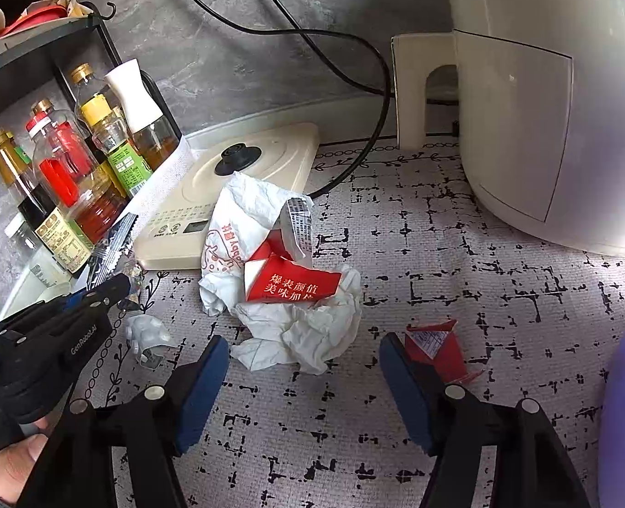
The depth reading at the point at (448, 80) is 25.6 cm.
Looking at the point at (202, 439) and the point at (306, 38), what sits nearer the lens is the point at (202, 439).
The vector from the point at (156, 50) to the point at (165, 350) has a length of 39.1 cm.
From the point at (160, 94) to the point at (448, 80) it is 37.9 cm.
